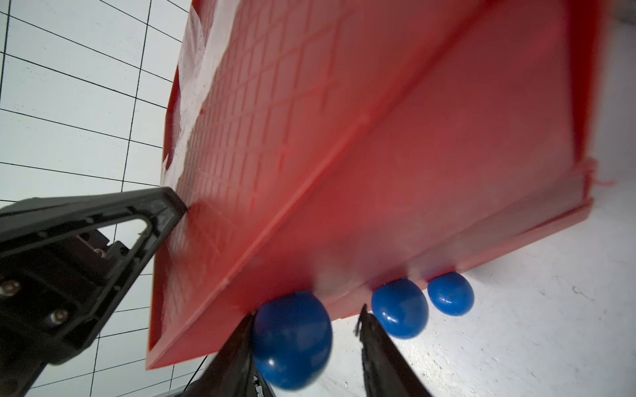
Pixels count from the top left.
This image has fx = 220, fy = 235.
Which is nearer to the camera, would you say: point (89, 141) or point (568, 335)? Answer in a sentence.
Of point (89, 141) and point (568, 335), nearest the camera position is point (568, 335).
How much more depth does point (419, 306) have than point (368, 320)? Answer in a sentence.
Depth-wise, point (419, 306) exceeds point (368, 320) by 3.9 cm.
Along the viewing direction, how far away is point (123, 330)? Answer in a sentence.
The range from the camera to point (123, 330) is 54.1 cm.
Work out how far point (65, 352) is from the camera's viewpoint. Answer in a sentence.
Point (65, 352) is at a depth of 10.4 cm.
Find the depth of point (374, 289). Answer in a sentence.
The z-distance from the camera to point (374, 289) is 13.1 cm.
